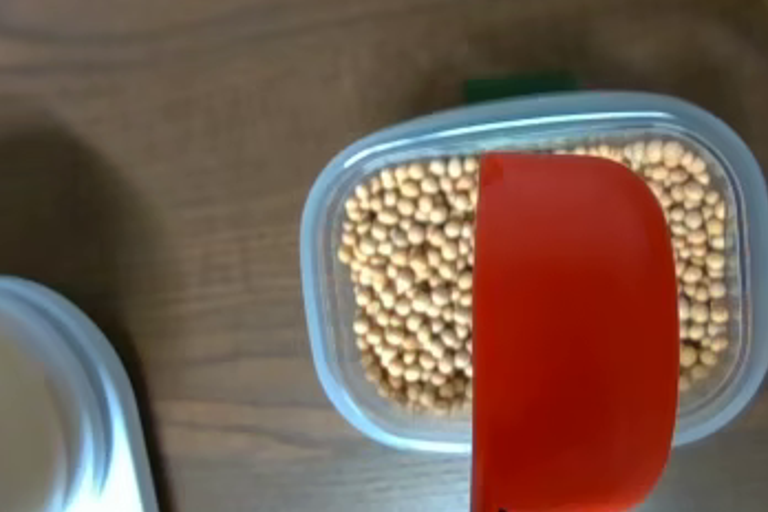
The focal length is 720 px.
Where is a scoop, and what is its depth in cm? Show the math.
Location: (572, 259)
Edge pixels: (474, 366), (675, 368)
Span in pixels = sqrt((675 - 474)^2 + (368 - 366)^2) = 201 px
True span: about 2.9 cm
Distance from the camera = focal length * true span / span in pixels = 720 * 2.9 / 201 = 10.4 cm
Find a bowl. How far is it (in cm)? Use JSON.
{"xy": [568, 118], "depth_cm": 23.1}
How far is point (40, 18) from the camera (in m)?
0.349
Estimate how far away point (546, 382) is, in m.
0.096
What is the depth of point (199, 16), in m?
0.329
